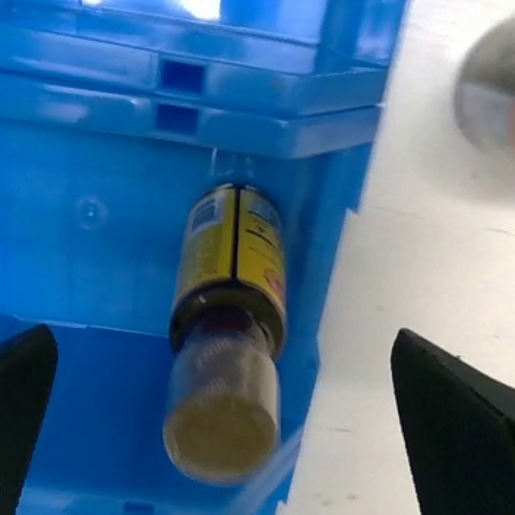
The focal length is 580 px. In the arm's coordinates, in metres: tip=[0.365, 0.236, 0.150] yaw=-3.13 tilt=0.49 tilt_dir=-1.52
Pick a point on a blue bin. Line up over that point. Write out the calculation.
Blue bin: pixel (269, 16)
Where the gripper would land: (221, 341)
Offset right in the picture ≈ 0.012 m
Offset up in the picture ≈ 0.082 m
Picture right, in the arm's axes = (cos(yaw), sin(yaw)) = (cos(-3.13), sin(-3.13)) = (-1.000, -0.012)
Picture up, in the arm's axes = (-sin(yaw), cos(yaw)) = (0.012, -1.000)
Move = offset right × picture right + offset up × picture up = 0.012 × (-1.000, -0.012) + 0.082 × (0.012, -1.000) = (-0.011, -0.082) m
Goal = tip + move = (0.365, 0.236) + (-0.011, -0.082) = (0.354, 0.154) m
Length of the move = √((-0.011)² + (-0.082)²) = 0.083 m
Already lined up (within 0.02 m)? 0.083 ≥ 0.02, so no
